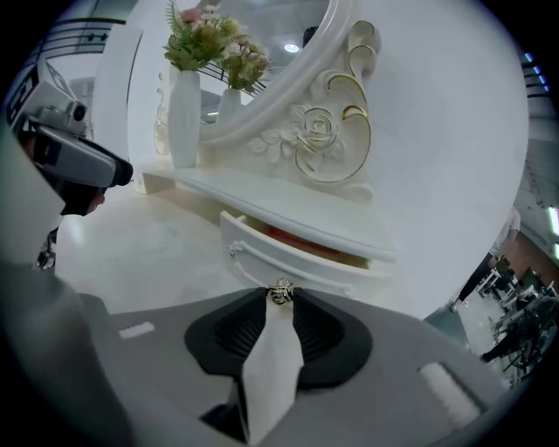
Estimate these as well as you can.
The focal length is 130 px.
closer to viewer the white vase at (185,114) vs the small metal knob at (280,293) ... small metal knob
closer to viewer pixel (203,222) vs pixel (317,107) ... pixel (317,107)
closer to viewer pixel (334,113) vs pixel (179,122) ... pixel (334,113)
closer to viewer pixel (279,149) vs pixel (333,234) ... pixel (333,234)
